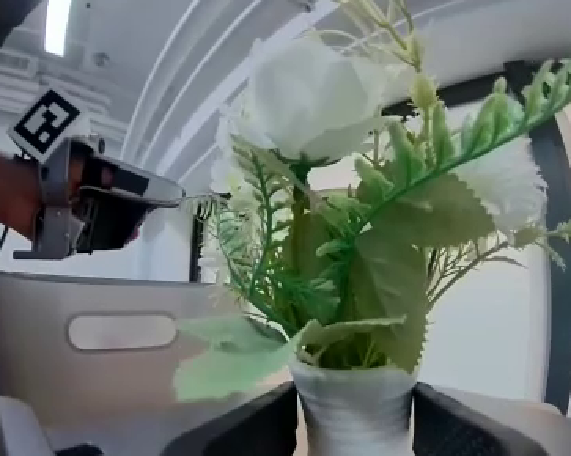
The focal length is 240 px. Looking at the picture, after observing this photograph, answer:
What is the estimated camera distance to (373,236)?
71 mm

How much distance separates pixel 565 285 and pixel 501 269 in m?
0.20

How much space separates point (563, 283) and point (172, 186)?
83.6 cm

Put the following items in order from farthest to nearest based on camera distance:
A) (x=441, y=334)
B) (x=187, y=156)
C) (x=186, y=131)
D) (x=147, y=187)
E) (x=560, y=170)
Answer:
(x=187, y=156) → (x=186, y=131) → (x=441, y=334) → (x=560, y=170) → (x=147, y=187)

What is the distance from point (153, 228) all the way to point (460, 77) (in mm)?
2920

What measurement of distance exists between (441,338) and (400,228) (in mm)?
807

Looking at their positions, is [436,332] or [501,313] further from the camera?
[436,332]

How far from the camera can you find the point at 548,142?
0.42 metres

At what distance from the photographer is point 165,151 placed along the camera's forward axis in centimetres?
183.3

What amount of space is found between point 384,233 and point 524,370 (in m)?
0.82

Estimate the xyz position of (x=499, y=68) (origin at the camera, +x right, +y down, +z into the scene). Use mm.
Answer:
(708, -632, 573)

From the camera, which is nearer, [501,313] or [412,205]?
[412,205]

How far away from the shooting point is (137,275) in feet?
7.95

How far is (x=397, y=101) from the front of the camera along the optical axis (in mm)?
901

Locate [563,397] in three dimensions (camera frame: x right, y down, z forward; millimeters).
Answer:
(683, 420, 234)

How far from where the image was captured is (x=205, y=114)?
4.658ft

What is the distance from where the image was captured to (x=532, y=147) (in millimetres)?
457

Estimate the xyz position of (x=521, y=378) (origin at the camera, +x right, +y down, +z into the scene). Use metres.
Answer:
(0.669, 0.433, 0.381)

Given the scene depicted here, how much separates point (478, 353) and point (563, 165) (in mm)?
640

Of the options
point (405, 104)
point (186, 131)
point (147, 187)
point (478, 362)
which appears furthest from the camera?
point (186, 131)

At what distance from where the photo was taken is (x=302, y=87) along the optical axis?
0.07 meters

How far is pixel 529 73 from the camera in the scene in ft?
1.57
